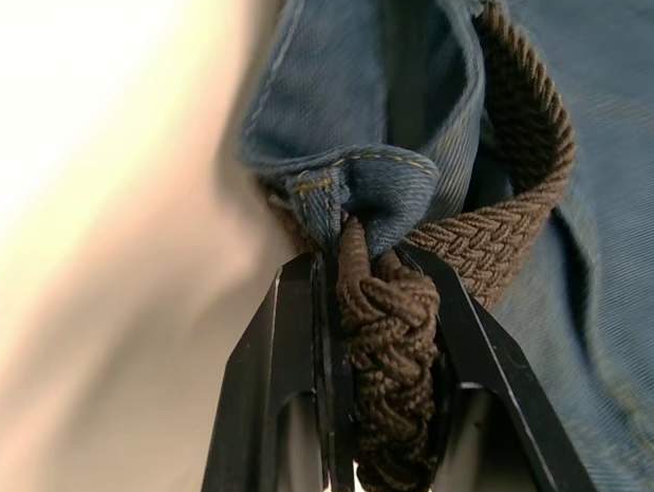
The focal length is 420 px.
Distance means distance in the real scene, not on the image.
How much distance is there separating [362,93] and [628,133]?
0.442ft

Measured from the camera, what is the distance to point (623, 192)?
17.1 cm

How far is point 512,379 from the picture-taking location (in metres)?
0.058

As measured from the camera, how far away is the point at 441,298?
6.9 cm

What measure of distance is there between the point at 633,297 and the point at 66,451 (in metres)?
0.198

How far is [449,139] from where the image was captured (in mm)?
108

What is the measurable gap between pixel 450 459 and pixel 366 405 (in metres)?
0.016

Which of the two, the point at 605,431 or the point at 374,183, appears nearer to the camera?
the point at 374,183

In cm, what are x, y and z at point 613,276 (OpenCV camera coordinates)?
(11.2, 1.2, 16.0)

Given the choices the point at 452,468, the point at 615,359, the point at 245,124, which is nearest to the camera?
the point at 452,468

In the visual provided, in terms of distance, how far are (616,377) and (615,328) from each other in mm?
18

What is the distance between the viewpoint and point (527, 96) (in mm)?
117

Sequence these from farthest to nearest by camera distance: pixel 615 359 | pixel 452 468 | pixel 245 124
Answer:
pixel 615 359 → pixel 245 124 → pixel 452 468

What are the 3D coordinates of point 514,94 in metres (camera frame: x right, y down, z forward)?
(0.054, -0.044, 0.119)

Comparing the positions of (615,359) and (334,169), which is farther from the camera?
(615,359)

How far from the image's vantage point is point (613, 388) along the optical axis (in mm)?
150

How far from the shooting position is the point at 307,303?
0.067 meters

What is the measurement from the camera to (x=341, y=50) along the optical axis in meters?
0.125

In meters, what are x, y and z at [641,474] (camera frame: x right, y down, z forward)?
(0.105, 0.076, 0.138)

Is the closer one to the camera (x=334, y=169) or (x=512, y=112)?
(x=334, y=169)

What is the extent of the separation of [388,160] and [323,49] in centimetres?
6.0

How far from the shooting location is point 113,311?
0.383 feet

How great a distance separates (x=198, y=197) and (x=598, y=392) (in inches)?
6.06
